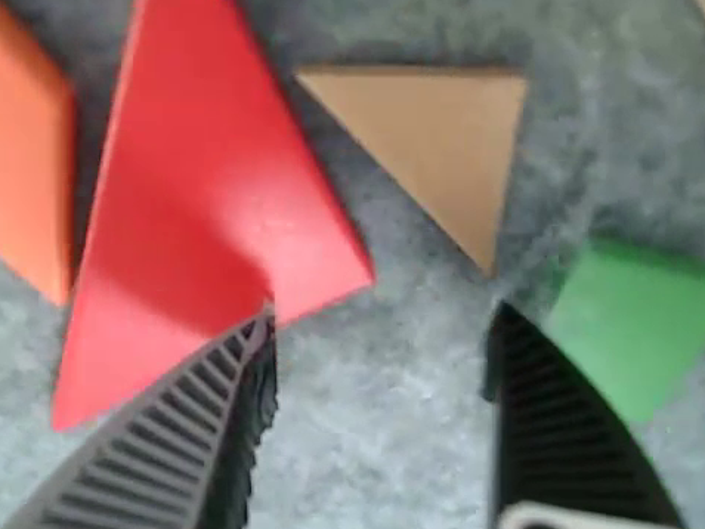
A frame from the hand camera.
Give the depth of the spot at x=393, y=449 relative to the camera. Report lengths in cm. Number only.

14.7

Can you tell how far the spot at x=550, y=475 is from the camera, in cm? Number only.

9.0

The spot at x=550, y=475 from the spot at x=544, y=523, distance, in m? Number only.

0.013

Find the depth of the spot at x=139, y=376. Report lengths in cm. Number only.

12.8

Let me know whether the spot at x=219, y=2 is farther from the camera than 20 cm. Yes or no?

No

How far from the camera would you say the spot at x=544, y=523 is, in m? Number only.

0.077

